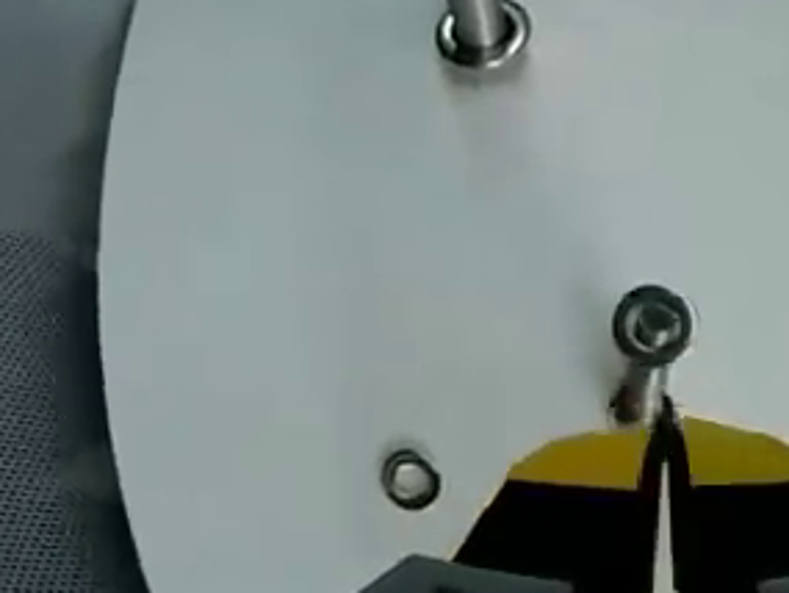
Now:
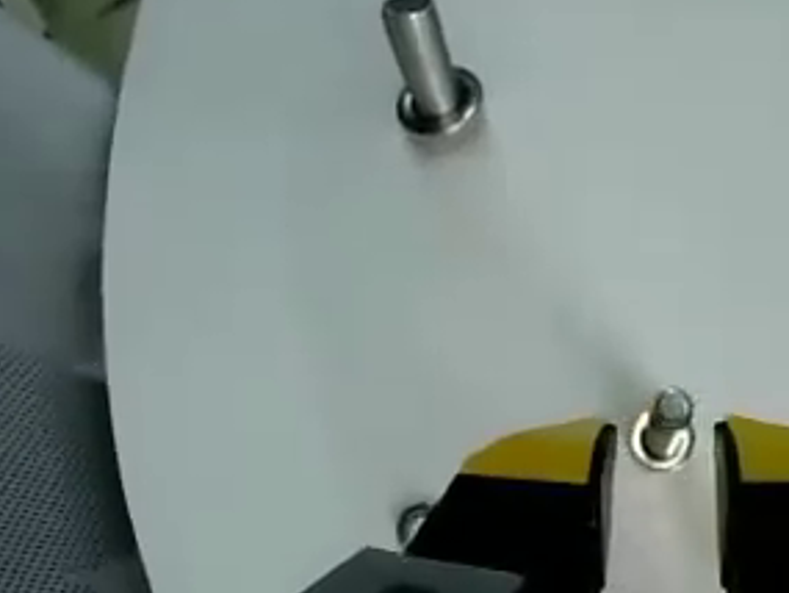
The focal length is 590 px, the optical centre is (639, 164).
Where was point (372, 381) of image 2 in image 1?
[376, 317]
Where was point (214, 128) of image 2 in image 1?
[240, 26]
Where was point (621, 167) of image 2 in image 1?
[660, 131]
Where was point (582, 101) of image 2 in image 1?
[630, 53]
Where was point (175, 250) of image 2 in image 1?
[185, 151]
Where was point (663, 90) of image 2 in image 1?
[714, 55]
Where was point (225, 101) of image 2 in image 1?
out of view
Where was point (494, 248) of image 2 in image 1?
[519, 195]
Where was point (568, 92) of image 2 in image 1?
[617, 42]
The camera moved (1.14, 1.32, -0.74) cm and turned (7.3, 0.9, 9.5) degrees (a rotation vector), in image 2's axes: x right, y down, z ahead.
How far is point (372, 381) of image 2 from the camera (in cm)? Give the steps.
In image 1: (376, 317)
Lens distortion: too large to triangulate
Depth by eye ≈ 17.2 cm
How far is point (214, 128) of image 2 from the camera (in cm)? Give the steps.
In image 1: (240, 26)
Lens distortion: too large to triangulate
Depth by eye ≈ 23.2 cm
